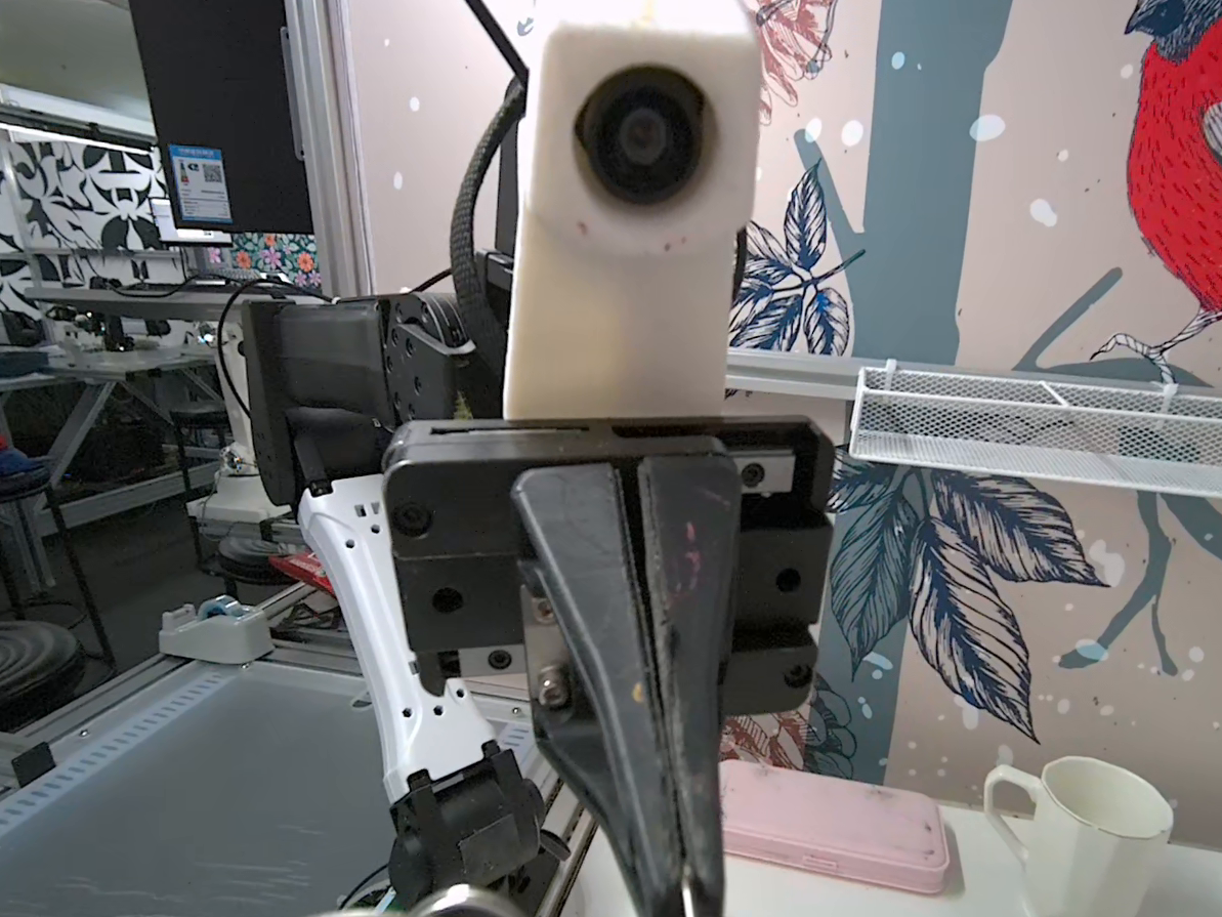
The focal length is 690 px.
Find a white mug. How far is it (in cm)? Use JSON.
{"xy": [1087, 853], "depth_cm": 48.4}
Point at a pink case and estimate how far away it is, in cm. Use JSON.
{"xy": [831, 838], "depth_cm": 57.2}
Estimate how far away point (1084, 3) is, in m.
0.507
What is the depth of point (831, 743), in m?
0.740
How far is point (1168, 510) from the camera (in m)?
0.605
